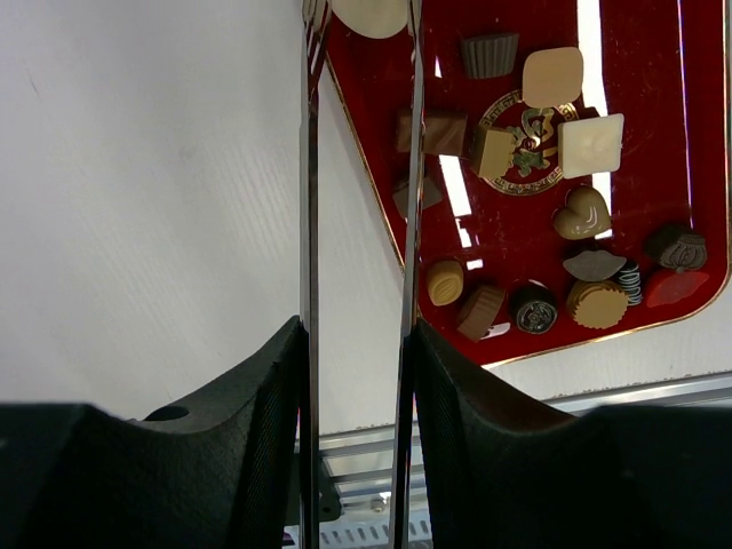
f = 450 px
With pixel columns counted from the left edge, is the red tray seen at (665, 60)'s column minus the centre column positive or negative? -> positive
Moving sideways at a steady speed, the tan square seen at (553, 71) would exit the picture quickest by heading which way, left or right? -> right
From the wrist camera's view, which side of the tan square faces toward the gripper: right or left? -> left
